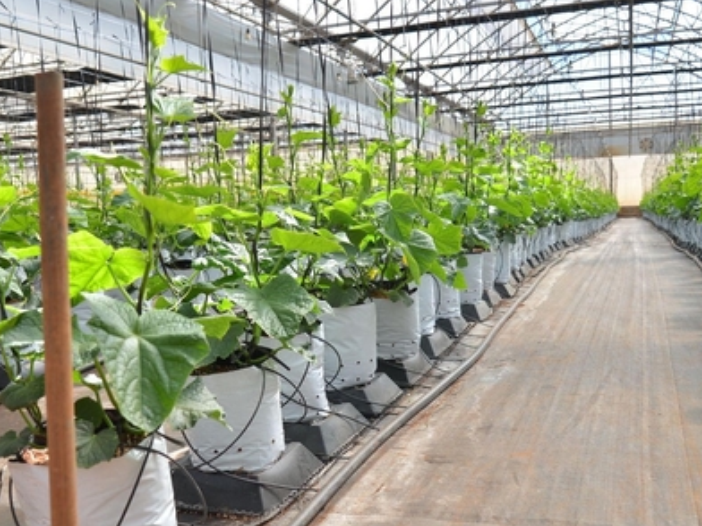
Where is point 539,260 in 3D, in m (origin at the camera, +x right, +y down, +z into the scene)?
(2.15, -0.03, 9.24)

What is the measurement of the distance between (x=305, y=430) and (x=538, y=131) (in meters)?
25.8

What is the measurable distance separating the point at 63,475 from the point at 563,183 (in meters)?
10.3

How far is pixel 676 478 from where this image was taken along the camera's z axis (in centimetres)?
221

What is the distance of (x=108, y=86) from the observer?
511 inches

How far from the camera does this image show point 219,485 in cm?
207

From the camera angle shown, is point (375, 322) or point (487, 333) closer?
point (375, 322)

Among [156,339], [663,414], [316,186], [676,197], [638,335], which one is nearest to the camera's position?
[156,339]

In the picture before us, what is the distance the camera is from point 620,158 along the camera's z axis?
3344 cm

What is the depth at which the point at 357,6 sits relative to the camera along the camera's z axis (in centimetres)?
1168

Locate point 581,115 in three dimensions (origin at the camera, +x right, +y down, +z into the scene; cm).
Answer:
(763, -491, 2723)

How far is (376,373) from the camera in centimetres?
324

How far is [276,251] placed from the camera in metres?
2.58

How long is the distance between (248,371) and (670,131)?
33.0 metres

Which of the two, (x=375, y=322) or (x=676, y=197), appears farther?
(x=676, y=197)

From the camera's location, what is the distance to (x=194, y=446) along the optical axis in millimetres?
2137

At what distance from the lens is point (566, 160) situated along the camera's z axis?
15493 mm

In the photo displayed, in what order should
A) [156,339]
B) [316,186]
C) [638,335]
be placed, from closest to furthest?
1. [156,339]
2. [316,186]
3. [638,335]

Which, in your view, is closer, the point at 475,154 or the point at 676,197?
the point at 475,154

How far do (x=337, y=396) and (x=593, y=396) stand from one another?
1.01 metres

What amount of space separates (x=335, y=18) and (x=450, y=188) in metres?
8.06

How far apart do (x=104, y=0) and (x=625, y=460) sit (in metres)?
7.14

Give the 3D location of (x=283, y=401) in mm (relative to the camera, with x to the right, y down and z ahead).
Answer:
(-218, 448, 2552)
